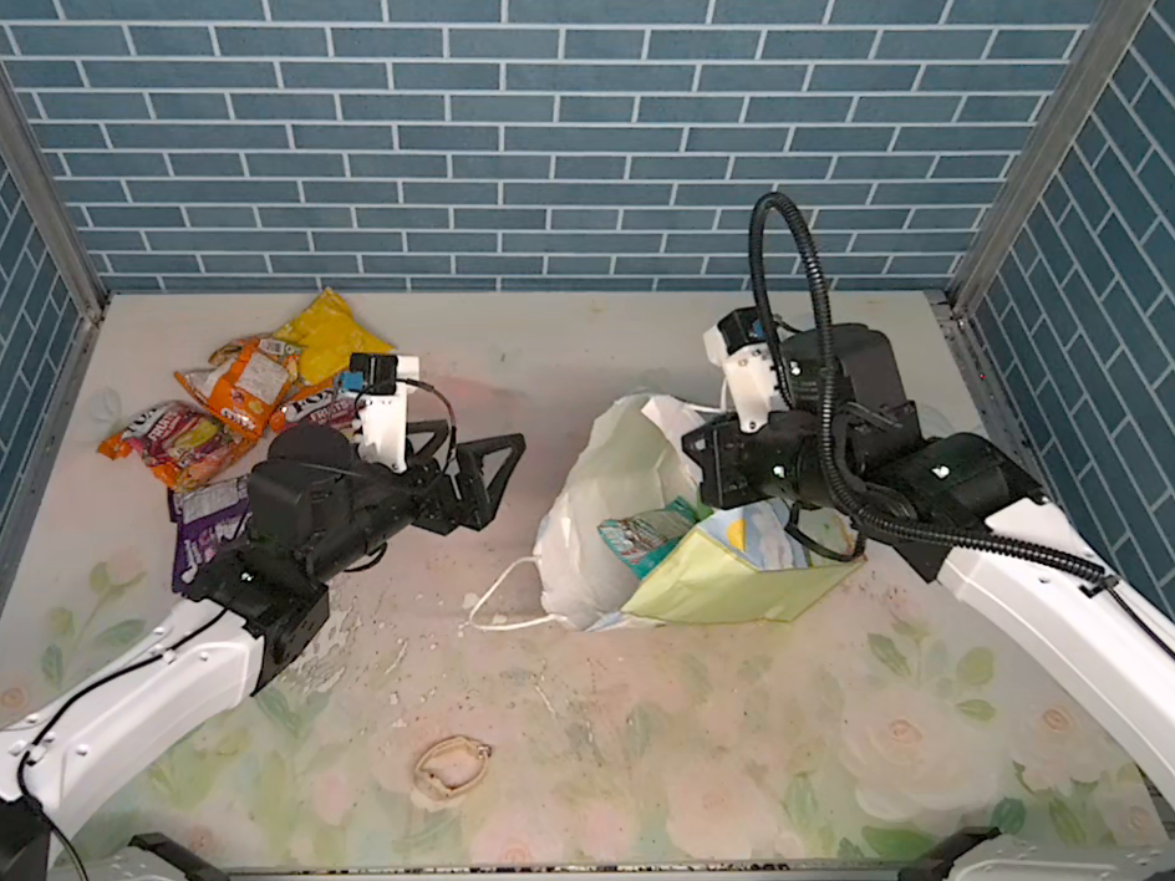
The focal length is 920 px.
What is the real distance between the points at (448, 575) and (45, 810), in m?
0.569
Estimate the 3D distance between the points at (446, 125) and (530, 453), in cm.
49.6
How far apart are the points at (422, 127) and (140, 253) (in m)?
0.446
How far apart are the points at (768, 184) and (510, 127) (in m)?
0.339
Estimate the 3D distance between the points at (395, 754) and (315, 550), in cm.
30.7
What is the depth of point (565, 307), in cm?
124.8
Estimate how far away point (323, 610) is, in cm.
64.5
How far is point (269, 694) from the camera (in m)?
0.899
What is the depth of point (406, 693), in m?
0.897
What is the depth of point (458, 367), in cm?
117.3
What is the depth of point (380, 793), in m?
0.839
